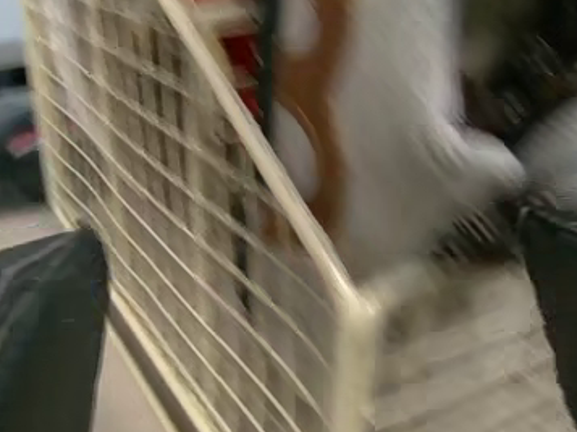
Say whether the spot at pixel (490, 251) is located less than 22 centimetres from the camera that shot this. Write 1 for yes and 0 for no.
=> 1
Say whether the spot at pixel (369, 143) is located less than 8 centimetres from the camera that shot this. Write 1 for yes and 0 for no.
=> 0
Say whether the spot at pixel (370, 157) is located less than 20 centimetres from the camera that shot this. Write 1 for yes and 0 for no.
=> 1
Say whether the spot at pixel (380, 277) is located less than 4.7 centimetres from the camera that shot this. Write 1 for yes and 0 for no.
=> 0
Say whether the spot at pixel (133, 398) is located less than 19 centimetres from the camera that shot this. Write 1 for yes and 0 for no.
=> 0
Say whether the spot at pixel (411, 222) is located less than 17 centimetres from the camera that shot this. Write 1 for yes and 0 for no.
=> 1
